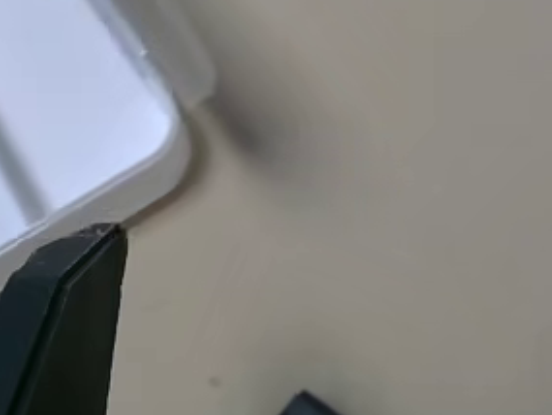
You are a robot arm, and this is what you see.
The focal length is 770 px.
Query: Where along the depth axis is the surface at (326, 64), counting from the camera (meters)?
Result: approx. 0.223 m
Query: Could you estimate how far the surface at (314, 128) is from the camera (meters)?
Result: approx. 0.214 m
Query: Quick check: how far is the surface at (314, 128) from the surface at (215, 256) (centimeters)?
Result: approx. 4.6 cm
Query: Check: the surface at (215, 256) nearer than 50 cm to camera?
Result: yes
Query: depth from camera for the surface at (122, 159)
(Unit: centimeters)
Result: approx. 20.7 cm
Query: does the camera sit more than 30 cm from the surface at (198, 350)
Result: no
